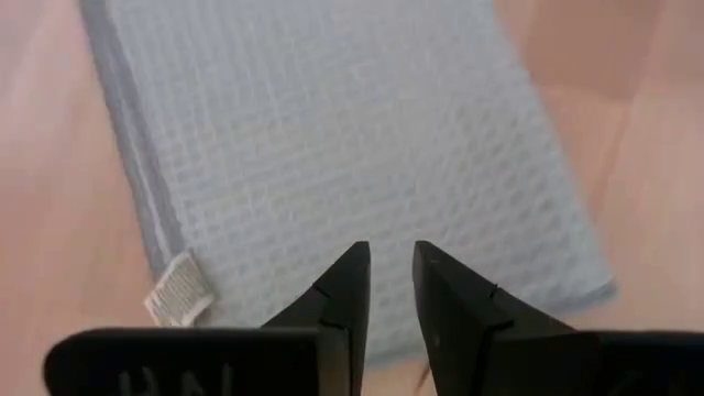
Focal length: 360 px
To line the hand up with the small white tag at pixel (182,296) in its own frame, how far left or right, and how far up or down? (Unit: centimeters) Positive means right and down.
-8.8, 3.8

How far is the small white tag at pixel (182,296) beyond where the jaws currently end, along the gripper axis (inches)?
1.5

